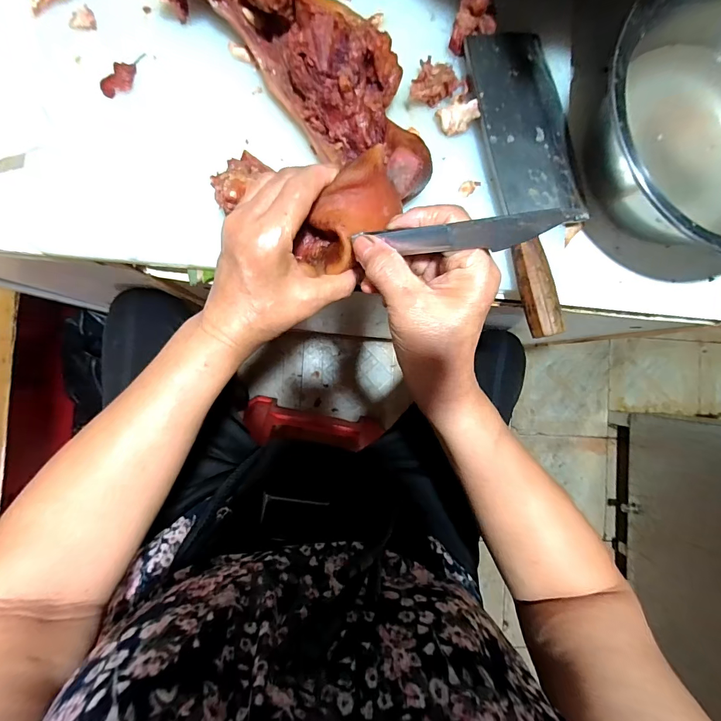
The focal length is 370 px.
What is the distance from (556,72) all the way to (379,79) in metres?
0.193

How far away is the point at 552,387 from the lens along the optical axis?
3.535 feet

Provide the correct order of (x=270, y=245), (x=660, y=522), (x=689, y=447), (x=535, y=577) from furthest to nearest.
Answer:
(x=660, y=522) → (x=689, y=447) → (x=535, y=577) → (x=270, y=245)

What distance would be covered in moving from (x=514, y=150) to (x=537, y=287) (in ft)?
0.444

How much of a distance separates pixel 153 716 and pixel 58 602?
12.3 centimetres

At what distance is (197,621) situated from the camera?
19.0cm

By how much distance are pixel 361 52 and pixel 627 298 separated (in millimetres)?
356

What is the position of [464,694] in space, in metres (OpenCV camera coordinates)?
(0.049, 0.159, 0.174)

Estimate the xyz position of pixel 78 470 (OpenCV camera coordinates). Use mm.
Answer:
(-179, 69, 231)

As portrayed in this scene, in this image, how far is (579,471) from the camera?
1084 millimetres

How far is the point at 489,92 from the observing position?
1.119 ft

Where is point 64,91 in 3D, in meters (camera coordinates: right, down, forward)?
(-0.258, -0.234, 0.319)

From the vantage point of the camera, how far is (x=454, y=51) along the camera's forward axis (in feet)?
1.163

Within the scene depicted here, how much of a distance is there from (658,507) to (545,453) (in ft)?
0.905

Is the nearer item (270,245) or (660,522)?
(270,245)

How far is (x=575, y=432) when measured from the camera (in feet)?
3.536

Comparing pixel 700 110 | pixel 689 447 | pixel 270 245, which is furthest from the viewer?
pixel 689 447

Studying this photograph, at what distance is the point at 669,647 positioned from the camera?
0.919 metres

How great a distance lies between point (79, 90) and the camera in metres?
0.321

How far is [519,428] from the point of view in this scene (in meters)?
1.034

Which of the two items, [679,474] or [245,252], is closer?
[245,252]

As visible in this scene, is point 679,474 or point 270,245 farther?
point 679,474

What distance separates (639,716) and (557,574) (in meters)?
0.082
